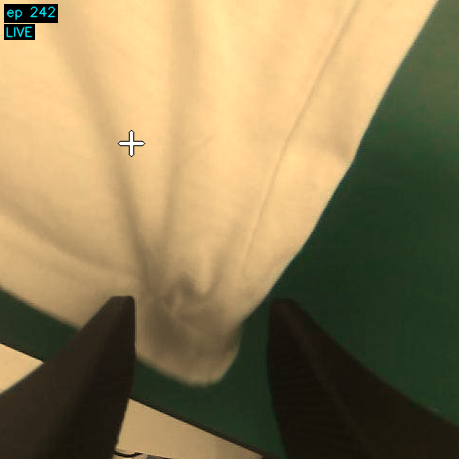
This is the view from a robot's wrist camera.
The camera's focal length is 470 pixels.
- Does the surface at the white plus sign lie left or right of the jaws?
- Left.
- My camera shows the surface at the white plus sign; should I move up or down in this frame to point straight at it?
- Up.
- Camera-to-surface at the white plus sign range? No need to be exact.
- 12 cm.
